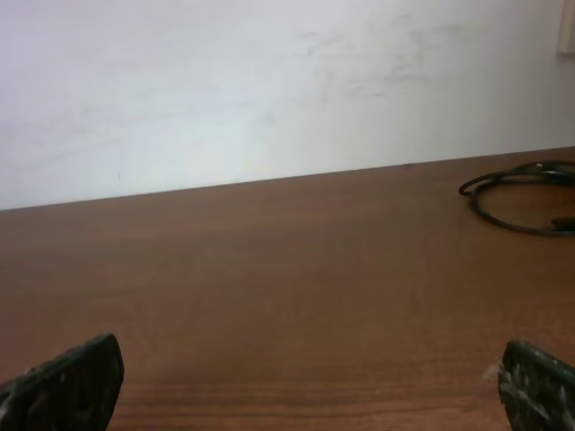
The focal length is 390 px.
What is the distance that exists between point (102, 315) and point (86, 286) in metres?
0.068

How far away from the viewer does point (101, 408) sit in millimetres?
89

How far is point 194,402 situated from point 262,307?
4.18 inches

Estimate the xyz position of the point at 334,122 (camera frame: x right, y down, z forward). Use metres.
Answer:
(0.073, -0.141, 0.588)

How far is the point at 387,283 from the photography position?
1.222ft

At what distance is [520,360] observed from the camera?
8.2 centimetres

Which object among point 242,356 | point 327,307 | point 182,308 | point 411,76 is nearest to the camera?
point 242,356

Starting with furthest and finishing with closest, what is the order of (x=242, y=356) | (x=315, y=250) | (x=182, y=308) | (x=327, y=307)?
(x=315, y=250), (x=182, y=308), (x=327, y=307), (x=242, y=356)

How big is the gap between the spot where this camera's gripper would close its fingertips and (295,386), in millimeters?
217

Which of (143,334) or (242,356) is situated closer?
(242,356)

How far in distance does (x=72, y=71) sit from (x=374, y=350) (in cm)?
57.2

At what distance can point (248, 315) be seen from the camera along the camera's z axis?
14.49 inches

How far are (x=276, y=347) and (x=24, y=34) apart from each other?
0.568 m

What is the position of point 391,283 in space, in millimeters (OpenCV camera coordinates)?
(101, 66, 371)

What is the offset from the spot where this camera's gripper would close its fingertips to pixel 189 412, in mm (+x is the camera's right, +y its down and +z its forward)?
(-77, 109, 193)

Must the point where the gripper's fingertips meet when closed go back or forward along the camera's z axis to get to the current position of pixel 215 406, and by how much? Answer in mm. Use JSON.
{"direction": "forward", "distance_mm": 194}

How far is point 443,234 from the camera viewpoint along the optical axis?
426 millimetres

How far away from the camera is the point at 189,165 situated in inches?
25.34

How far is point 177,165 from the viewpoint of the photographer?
2.118 feet

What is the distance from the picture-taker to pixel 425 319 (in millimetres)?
324

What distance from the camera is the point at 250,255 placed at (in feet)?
1.496

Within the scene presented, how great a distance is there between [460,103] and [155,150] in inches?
18.78

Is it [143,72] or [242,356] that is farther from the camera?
[143,72]

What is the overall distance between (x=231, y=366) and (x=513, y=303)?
24.4 cm

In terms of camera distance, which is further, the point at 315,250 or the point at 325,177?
the point at 325,177

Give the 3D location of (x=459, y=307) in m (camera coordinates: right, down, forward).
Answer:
(0.150, 0.080, 0.329)

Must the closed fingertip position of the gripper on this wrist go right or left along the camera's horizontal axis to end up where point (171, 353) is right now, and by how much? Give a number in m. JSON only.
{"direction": "left", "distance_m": 0.106}
